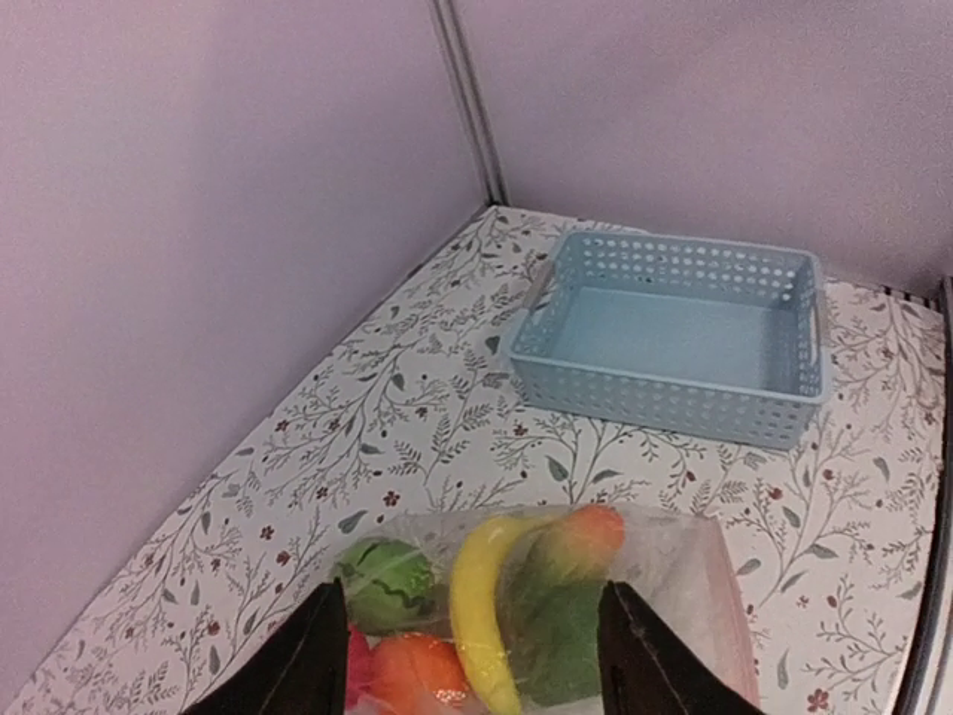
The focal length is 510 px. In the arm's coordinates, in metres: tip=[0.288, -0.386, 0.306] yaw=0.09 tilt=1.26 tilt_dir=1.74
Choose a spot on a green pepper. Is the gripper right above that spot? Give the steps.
Green pepper: at (559, 642)
Where the gripper would land: below the picture
Error right in the picture ≈ -0.002 m
Error up in the picture ≈ 0.047 m
Picture right, in the arm's axes = (cos(yaw), sin(yaw)) = (cos(0.09), sin(0.09)) = (0.996, 0.090)
Picture up, in the arm's axes = (-sin(yaw), cos(yaw)) = (-0.090, 0.996)
Move = error right · picture right + error up · picture up = -0.002 · (0.996, 0.090) + 0.047 · (-0.090, 0.996) = (-0.006, 0.047) m
New position = tip + move = (0.288, -0.386) + (-0.006, 0.047) = (0.282, -0.339) m
Distance to move = √((-0.006)² + 0.047²) = 0.047 m
Lined up (within 0.02 m)? 0.047 ≥ 0.02, so no
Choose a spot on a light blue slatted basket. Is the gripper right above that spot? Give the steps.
Light blue slatted basket: at (670, 391)
Where the gripper would land: below the picture
Error right in the picture ≈ 0.111 m
Error up in the picture ≈ 0.232 m
Picture right, in the arm's axes = (cos(yaw), sin(yaw)) = (cos(0.09), sin(0.09)) = (0.996, 0.090)
Picture up, in the arm's axes = (-sin(yaw), cos(yaw)) = (-0.090, 0.996)
Move = error right · picture right + error up · picture up = 0.111 · (0.996, 0.090) + 0.232 · (-0.090, 0.996) = (0.090, 0.241) m
New position = tip + move = (0.288, -0.386) + (0.090, 0.241) = (0.378, -0.145) m
Distance to move = √(0.090² + 0.241²) = 0.257 m
Lined up (within 0.02 m)? 0.257 ≥ 0.02, so no
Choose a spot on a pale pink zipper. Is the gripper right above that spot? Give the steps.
Pale pink zipper: at (733, 617)
Where the gripper would land: below the picture
Error right in the picture ≈ 0.130 m
Error up in the picture ≈ 0.057 m
Picture right, in the arm's axes = (cos(yaw), sin(yaw)) = (cos(0.09), sin(0.09)) = (0.996, 0.090)
Picture up, in the arm's axes = (-sin(yaw), cos(yaw)) = (-0.090, 0.996)
Move = error right · picture right + error up · picture up = 0.130 · (0.996, 0.090) + 0.057 · (-0.090, 0.996) = (0.124, 0.068) m
New position = tip + move = (0.288, -0.386) + (0.124, 0.068) = (0.412, -0.318) m
Distance to move = √(0.124² + 0.068²) = 0.141 m
Lined up (within 0.02 m)? 0.141 ≥ 0.02, so no
